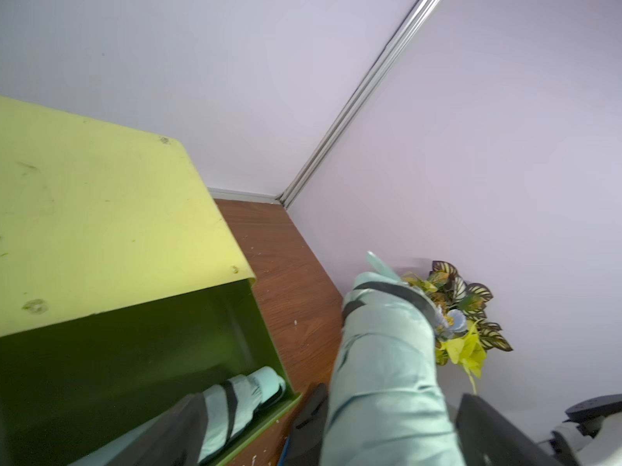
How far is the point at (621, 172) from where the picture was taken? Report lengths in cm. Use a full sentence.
The point at (621, 172) is at a depth of 47 centimetres.
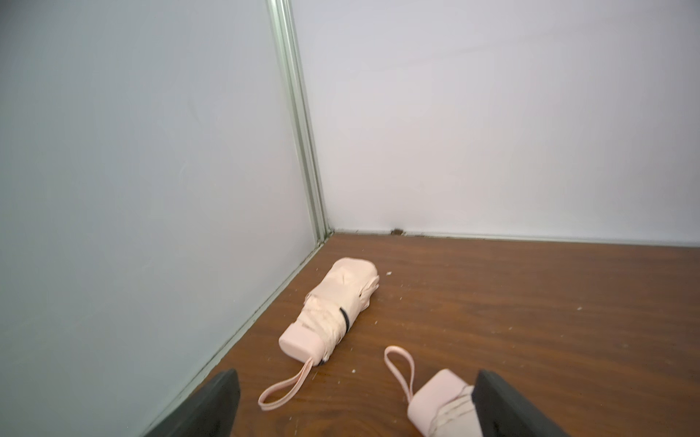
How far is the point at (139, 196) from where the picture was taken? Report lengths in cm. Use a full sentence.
The point at (139, 196) is at a depth of 25 centimetres.
